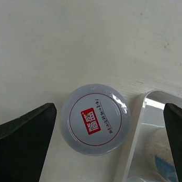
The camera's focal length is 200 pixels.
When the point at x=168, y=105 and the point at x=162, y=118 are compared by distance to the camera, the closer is the point at x=168, y=105.
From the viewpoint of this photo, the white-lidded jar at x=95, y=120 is 6.9 inches away.
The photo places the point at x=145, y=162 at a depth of 10.3 inches.
